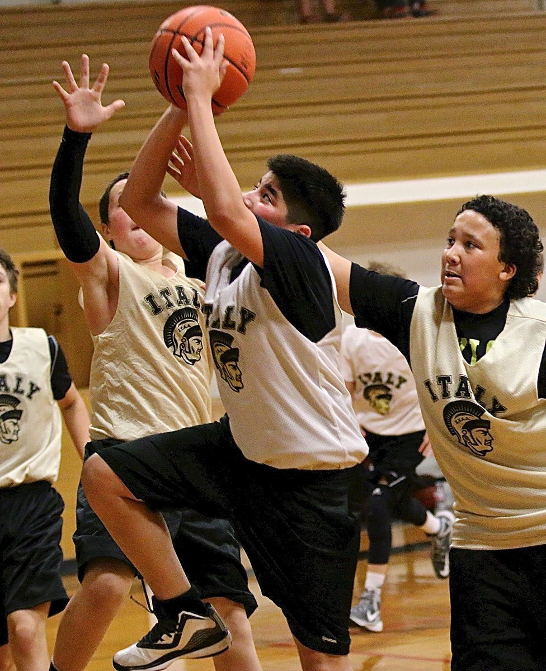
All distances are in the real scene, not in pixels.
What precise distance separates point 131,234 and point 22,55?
1078 centimetres

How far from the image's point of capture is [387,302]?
5125 mm

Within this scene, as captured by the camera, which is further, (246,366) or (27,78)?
(27,78)

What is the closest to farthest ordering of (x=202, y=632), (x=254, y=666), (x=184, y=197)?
(x=202, y=632) → (x=254, y=666) → (x=184, y=197)

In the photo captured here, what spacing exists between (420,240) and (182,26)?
11.3 m

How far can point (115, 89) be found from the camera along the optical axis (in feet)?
53.3

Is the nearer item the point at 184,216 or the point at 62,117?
the point at 184,216

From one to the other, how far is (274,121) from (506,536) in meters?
11.8

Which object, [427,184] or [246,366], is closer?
[246,366]

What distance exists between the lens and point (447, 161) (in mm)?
16312

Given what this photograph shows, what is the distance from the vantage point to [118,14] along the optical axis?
18.0 m

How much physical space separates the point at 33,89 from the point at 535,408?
39.0 feet

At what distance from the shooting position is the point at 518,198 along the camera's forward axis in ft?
51.2

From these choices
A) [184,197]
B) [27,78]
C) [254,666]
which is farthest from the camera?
[27,78]

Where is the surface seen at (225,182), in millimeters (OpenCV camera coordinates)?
(-116, -372, 4426)

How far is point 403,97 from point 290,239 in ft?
41.7

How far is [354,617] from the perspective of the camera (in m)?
9.50

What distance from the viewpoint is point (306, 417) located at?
4.77 meters

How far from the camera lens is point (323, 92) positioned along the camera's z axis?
17.0 m

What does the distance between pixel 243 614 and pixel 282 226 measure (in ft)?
4.91

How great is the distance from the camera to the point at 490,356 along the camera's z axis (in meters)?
4.79

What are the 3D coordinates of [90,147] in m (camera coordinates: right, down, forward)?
(-1.53, -1.57, 15.26)

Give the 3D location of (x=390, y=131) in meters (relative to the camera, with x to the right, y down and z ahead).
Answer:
(1.07, -1.85, 16.47)
